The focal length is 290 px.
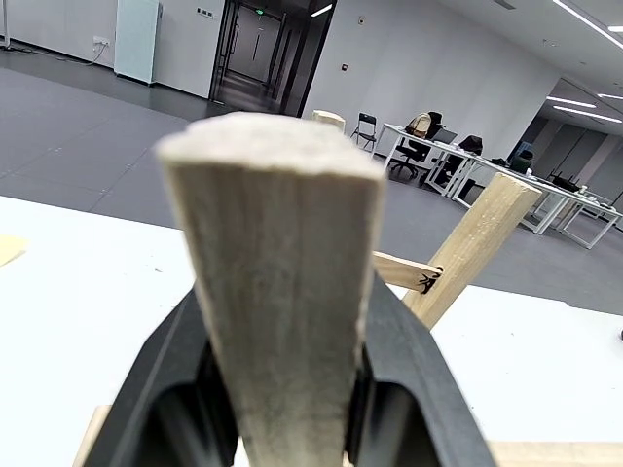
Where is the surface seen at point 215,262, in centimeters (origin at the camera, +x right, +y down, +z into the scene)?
(-1.4, 0.3, 4.7)

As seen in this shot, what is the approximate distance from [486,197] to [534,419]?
11.77 inches

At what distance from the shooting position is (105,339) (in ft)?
0.853

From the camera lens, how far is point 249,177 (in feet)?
0.135

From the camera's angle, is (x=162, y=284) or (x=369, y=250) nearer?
(x=369, y=250)

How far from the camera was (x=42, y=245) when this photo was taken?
0.324 metres

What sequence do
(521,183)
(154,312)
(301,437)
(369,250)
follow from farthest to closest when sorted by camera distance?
(154,312) → (521,183) → (301,437) → (369,250)

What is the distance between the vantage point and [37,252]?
0.314 meters

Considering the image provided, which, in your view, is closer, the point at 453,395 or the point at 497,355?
the point at 453,395

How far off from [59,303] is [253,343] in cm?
31.1

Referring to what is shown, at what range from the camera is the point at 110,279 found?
0.317 metres

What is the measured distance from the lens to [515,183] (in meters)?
0.222

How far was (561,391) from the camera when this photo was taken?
1.358ft

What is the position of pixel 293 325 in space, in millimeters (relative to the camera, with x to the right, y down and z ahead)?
(-2, 15, 53)

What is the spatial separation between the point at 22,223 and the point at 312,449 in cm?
43.2

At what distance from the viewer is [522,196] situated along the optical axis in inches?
8.51

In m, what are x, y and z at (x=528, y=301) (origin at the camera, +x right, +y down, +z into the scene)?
(0.496, 0.130, 0.655)

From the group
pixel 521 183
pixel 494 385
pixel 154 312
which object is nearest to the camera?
pixel 521 183

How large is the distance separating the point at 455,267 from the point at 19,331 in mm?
364

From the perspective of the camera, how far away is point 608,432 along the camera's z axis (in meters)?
0.371

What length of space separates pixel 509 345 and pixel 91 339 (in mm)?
558

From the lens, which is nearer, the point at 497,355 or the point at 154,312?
the point at 154,312

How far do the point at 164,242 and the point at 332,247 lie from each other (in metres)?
0.403
